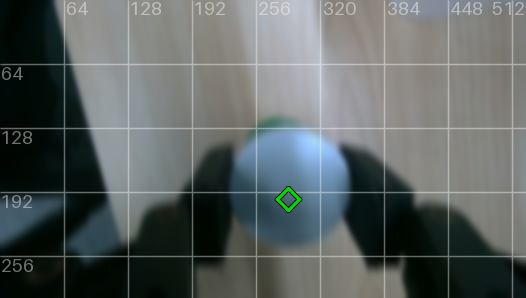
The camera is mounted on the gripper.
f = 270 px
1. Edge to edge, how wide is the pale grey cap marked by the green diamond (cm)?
3.9
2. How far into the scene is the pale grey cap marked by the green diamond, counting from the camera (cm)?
8.5
